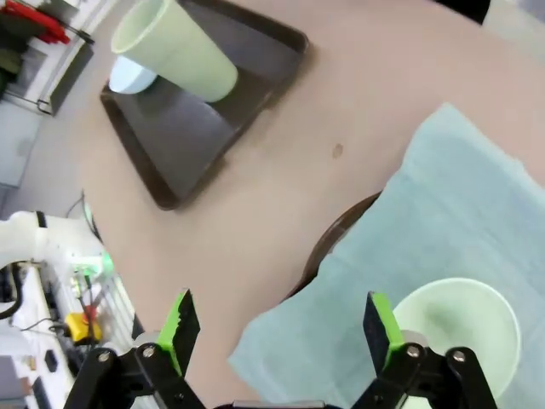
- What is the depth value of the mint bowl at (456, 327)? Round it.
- approx. 20 cm
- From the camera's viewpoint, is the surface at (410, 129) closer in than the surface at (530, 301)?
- no
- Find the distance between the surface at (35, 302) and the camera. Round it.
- approx. 78 cm
